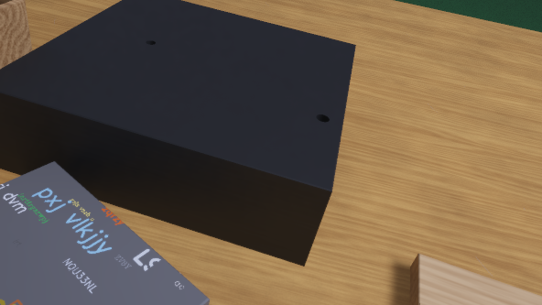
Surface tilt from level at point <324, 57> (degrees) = 0
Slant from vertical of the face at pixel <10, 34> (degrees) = 0
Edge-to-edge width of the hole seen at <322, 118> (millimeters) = 7
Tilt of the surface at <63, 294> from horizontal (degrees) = 0
